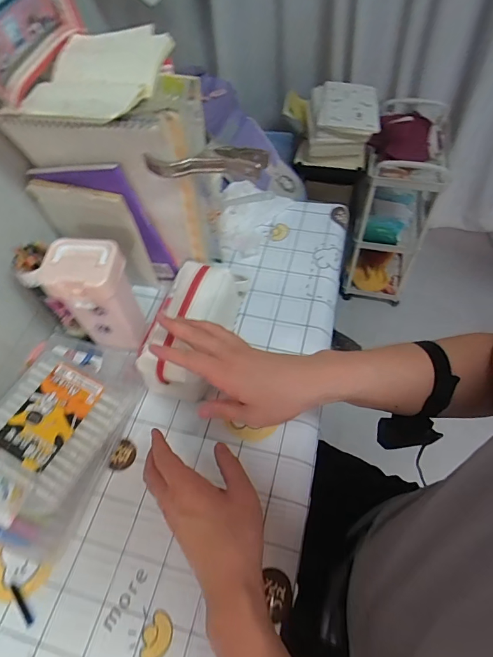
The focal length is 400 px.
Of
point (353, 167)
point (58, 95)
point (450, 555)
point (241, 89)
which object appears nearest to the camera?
point (450, 555)

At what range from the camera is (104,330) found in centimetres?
54.1

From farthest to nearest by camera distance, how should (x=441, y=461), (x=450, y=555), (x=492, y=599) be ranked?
(x=441, y=461)
(x=450, y=555)
(x=492, y=599)

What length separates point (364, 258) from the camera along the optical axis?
1.589m

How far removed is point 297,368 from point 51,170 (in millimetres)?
387

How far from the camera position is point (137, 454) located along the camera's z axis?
50.8 cm

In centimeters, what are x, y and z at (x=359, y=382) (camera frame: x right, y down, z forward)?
(11.3, 5.4, 39.9)

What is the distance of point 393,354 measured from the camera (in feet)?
1.451

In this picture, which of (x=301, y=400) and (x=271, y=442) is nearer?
(x=301, y=400)

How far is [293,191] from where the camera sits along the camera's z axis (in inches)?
43.88

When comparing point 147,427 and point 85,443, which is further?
point 147,427

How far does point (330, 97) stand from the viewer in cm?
111.5

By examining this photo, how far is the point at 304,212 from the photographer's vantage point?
74.7 centimetres

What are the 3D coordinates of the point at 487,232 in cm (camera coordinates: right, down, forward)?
(99.6, -39.6, 164.4)

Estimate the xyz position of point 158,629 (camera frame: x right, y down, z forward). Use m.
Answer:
(-0.089, 0.307, 0.405)

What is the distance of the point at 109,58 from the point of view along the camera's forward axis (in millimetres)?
454

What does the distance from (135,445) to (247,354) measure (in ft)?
0.700

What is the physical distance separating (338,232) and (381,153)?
0.687 metres

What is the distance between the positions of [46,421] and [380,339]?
1468mm

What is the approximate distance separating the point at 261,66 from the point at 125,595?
1.677 m

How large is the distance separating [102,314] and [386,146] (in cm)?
100.4

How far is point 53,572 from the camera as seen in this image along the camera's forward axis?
435mm
